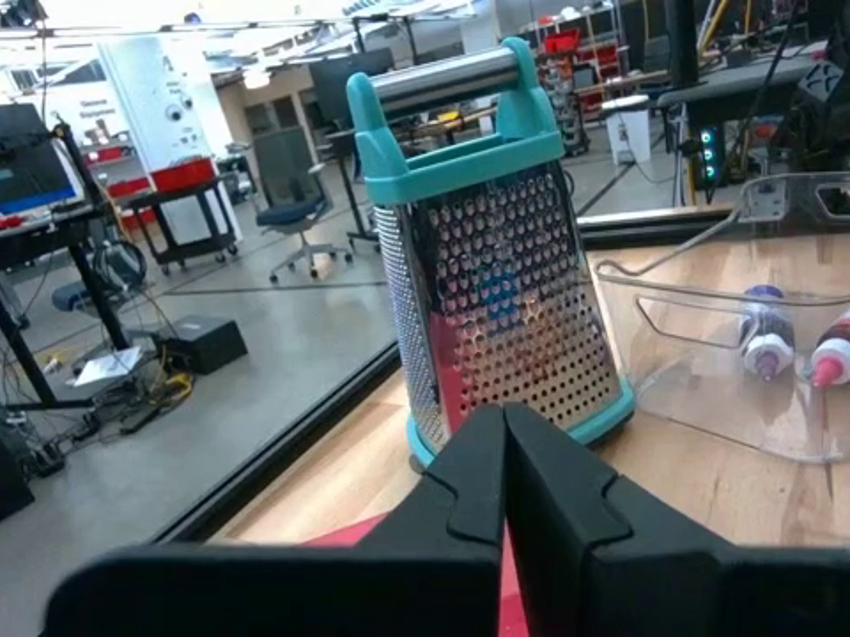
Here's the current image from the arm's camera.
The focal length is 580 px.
1. Which answer, right or left, is the true side of the gripper where the small bottle located at (767, 356) sits in the camera view?
Right.
2. If a tool sweeps the grater rightward in the camera image, does the grater get closer to the small bottle located at (767, 356)?
Yes.
